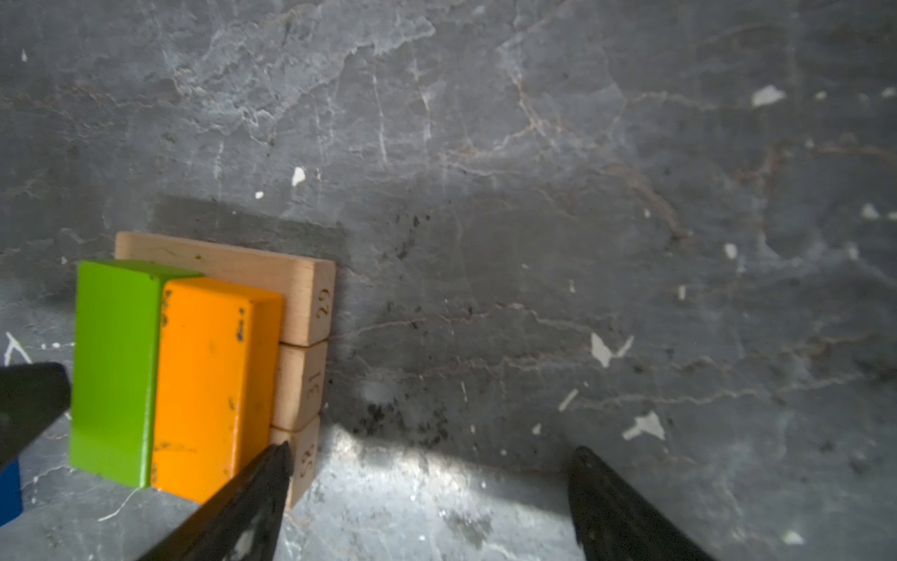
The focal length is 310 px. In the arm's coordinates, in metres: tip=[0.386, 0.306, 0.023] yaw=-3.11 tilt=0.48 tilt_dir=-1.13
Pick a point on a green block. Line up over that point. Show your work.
Green block: at (119, 287)
Spot straight below the gripper: (432, 440)
Offset right in the image ~ -0.087 m
Offset up in the image ~ 0.049 m
Image right, in the arm's axes = (cos(yaw), sin(yaw)) = (cos(-3.11), sin(-3.11)) = (-1.000, -0.032)
Image up, in the arm's axes = (-sin(yaw), cos(yaw)) = (0.032, -1.000)
Move = offset right * image right + offset up * image up = -0.087 * (-1.000, -0.032) + 0.049 * (0.032, -1.000) = (0.089, -0.046) m
New position = tip + move = (0.386, 0.306) + (0.089, -0.046) = (0.475, 0.260) m
Length of the move = sqrt(0.089**2 + (-0.046)**2) = 0.100 m
Lined up to begin with (within 0.02 m)? 0.100 >= 0.02, so no
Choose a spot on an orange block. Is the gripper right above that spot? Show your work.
Orange block: at (219, 332)
Spot straight below the gripper: (432, 440)
Offset right in the image ~ -0.053 m
Offset up in the image ~ 0.038 m
Image right, in the arm's axes = (cos(yaw), sin(yaw)) = (cos(-3.11), sin(-3.11)) = (-1.000, -0.032)
Image up, in the arm's axes = (-sin(yaw), cos(yaw)) = (0.032, -1.000)
Move = offset right * image right + offset up * image up = -0.053 * (-1.000, -0.032) + 0.038 * (0.032, -1.000) = (0.054, -0.036) m
New position = tip + move = (0.386, 0.306) + (0.054, -0.036) = (0.440, 0.270) m
Length of the move = sqrt(0.054**2 + (-0.036)**2) = 0.065 m
Lined up (within 0.02 m)? 0.065 >= 0.02, so no
